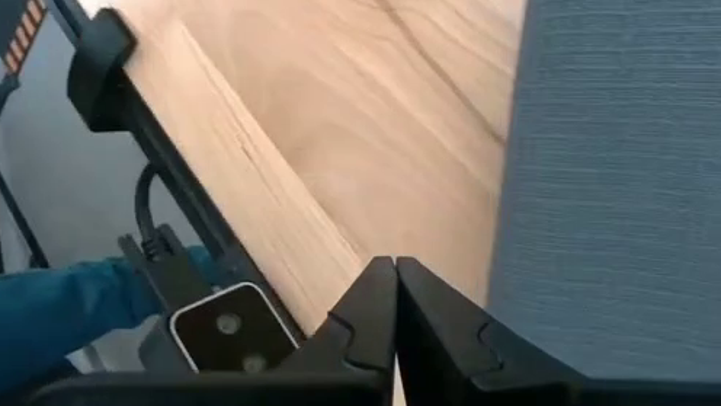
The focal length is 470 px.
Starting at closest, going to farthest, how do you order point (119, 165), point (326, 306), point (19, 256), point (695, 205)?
point (695, 205), point (326, 306), point (119, 165), point (19, 256)

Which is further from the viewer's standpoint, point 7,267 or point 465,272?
point 7,267

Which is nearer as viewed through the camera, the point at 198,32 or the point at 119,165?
the point at 198,32

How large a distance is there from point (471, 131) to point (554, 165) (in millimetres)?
28

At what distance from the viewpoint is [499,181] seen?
0.152 meters

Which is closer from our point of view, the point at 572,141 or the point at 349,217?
the point at 572,141

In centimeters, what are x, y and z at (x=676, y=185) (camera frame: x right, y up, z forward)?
(8.6, 0.5, 12.9)

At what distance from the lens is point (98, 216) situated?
1732 mm

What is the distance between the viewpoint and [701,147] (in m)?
0.125

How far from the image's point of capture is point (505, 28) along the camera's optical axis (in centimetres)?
14.4

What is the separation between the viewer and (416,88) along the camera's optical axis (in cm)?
16.0

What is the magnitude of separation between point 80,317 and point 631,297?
0.813 meters

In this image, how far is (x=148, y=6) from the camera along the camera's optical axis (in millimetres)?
216

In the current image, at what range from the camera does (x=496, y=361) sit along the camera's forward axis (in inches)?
2.44

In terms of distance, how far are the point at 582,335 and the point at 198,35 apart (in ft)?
0.621

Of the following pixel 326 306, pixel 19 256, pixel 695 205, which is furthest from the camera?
pixel 19 256

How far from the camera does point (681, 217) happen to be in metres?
0.130

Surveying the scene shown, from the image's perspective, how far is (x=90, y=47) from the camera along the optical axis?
0.227 meters

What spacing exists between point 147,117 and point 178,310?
110 mm

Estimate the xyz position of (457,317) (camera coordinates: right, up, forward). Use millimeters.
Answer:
(15, -18, 75)

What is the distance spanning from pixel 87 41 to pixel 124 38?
0.024 metres

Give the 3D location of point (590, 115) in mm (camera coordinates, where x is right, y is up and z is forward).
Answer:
(67, 25, 136)

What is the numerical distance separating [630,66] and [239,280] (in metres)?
0.165
